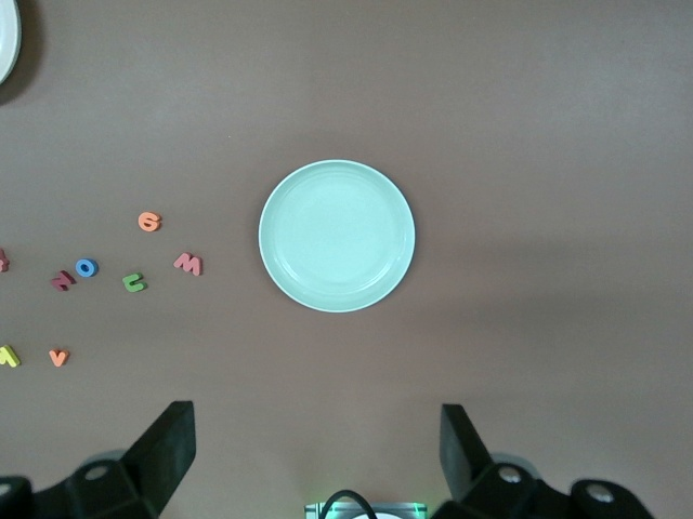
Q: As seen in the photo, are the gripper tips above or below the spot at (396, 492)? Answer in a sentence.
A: The gripper tips appear above the spot at (396, 492) in the photo.
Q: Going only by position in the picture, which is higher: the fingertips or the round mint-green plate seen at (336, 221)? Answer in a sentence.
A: The round mint-green plate seen at (336, 221) is higher in the picture.
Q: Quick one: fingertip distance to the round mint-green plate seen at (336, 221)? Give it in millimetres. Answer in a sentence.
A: Right now, the round mint-green plate is 402 millimeters from the gripper tips.
